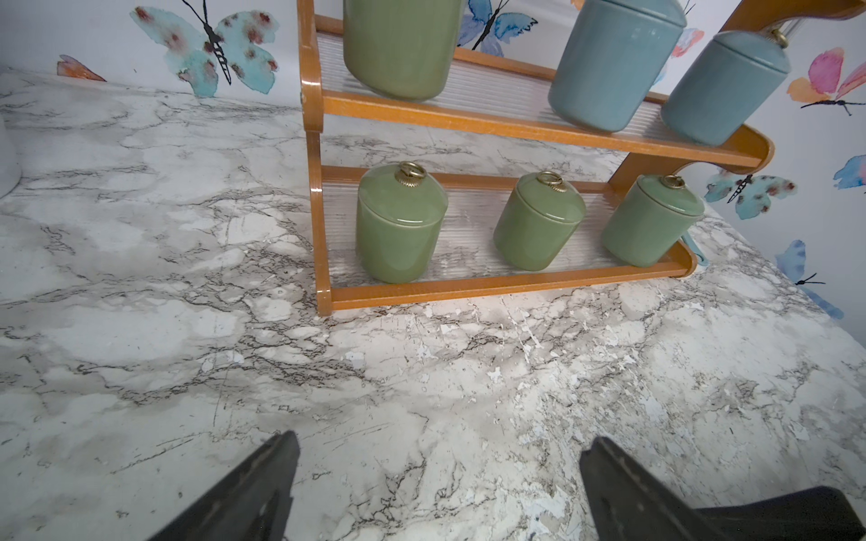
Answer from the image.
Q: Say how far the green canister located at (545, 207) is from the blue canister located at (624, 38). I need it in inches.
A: Somewhere around 4.9 in.
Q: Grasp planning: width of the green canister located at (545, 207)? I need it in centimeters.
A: 7.0 cm or so.
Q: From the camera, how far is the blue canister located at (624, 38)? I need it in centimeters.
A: It's roughly 21.0 cm from the lens.
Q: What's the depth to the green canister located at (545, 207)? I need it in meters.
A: Close to 0.287 m.
